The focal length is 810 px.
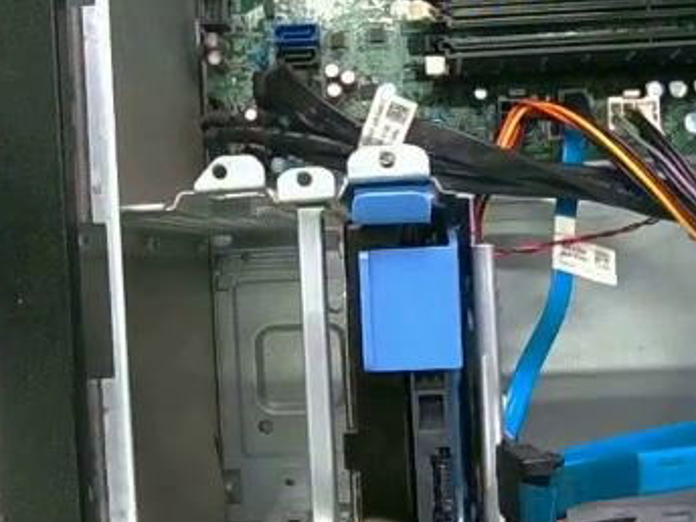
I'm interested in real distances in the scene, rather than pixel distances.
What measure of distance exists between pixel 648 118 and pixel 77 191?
0.20 metres

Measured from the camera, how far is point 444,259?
172mm

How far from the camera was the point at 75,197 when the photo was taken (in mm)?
168

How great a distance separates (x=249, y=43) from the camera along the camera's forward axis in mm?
320

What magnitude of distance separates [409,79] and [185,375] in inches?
5.51

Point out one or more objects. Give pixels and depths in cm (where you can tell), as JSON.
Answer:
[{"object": "disk", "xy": [413, 308], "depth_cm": 17.2}, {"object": "blue data cable", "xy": [646, 464]}]

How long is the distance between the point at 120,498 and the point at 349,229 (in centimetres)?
7.4

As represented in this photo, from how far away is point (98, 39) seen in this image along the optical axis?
0.17 metres

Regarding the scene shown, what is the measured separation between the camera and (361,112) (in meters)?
0.31

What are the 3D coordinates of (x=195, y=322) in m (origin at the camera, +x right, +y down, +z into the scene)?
(-0.057, 0.023, 0.303)

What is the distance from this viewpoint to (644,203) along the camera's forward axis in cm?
25.6

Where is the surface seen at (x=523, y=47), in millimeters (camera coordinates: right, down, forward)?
(66, -80, 298)

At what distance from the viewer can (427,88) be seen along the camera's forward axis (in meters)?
0.31

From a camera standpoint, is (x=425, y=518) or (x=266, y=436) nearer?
(x=425, y=518)

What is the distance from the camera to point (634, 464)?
191mm

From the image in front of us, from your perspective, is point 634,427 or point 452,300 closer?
point 452,300

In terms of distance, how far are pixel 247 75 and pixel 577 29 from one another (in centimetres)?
12.9
